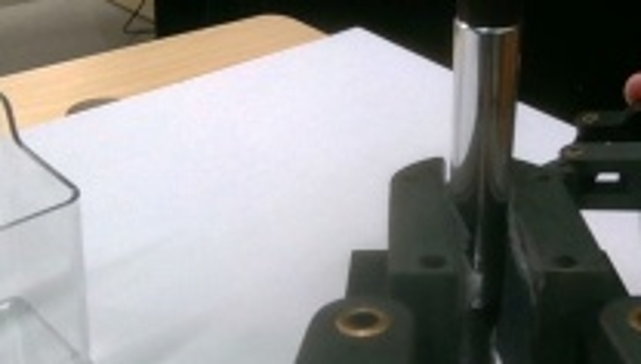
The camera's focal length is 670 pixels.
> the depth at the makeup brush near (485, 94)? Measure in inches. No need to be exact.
3in
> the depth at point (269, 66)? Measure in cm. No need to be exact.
53cm
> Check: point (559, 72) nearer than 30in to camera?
nope
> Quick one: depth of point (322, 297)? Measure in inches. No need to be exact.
13in
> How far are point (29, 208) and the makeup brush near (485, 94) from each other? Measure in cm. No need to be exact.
21cm
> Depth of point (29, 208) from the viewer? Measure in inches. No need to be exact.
10in
